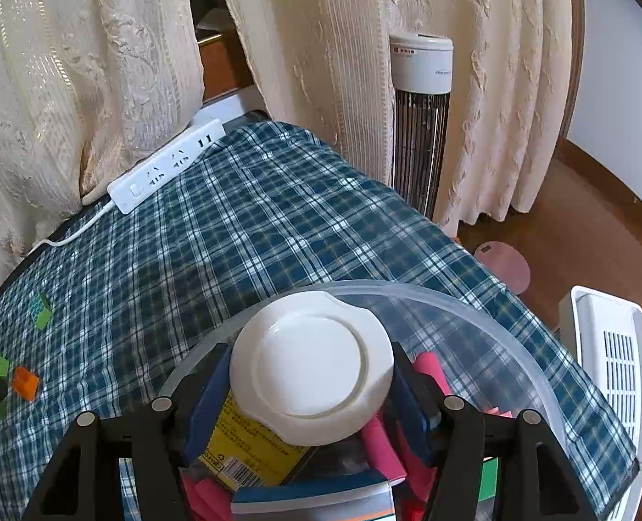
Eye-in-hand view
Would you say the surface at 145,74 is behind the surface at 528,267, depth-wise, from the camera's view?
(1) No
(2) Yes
(1) No

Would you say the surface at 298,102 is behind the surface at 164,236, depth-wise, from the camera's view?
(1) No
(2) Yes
(2) Yes

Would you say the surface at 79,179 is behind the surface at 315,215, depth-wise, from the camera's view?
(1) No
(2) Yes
(2) Yes

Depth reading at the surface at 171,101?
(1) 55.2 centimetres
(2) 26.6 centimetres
(2) 26.6 centimetres

